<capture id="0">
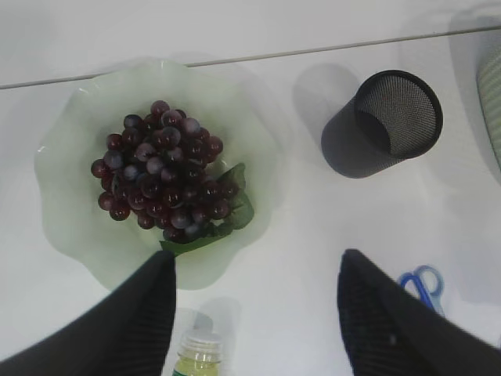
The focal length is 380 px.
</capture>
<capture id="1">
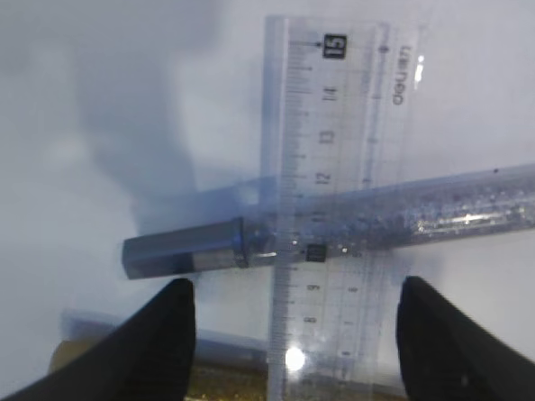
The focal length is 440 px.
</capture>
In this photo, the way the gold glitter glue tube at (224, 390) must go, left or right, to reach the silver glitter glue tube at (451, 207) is right.
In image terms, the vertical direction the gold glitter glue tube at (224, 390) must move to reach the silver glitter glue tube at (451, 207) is up.
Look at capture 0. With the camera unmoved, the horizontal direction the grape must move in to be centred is right.
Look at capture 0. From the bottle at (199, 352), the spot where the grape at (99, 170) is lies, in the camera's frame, 97 mm to the left, 160 mm up and 27 mm forward.
